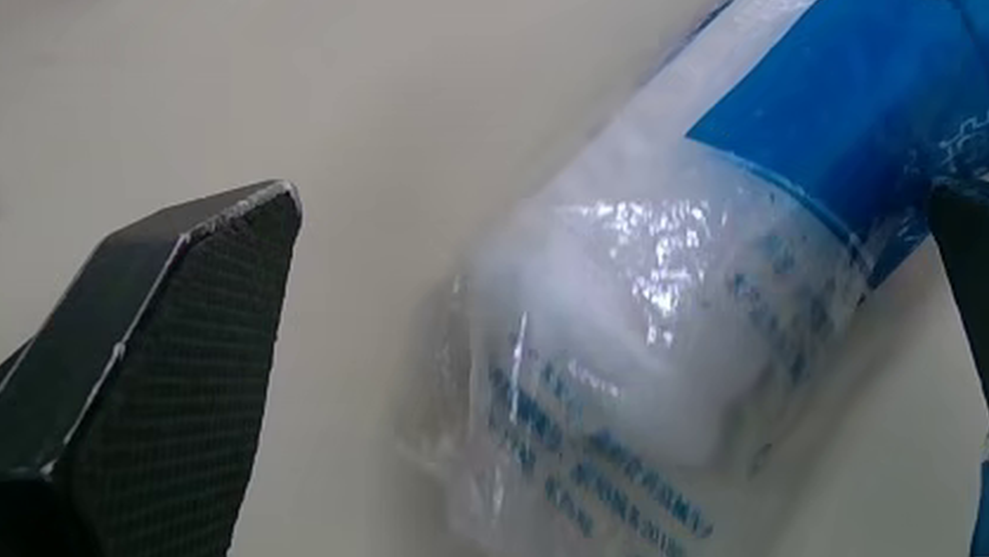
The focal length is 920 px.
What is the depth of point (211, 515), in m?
0.074
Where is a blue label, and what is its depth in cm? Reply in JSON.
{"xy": [909, 79], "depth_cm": 10.1}
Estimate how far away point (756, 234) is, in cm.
9.7
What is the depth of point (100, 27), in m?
0.164
